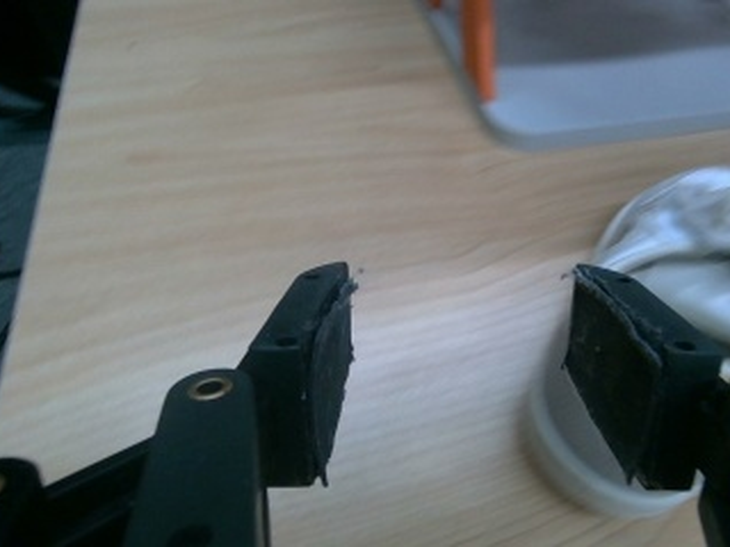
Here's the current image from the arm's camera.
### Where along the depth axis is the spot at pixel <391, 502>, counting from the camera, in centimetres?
15.9

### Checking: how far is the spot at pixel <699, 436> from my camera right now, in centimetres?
6.8

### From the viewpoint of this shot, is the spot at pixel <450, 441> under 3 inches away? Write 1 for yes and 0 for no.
0

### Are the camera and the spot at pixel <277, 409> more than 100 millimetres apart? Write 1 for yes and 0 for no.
0

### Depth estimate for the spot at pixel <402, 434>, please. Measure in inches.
6.8

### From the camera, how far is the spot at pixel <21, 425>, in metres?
0.179

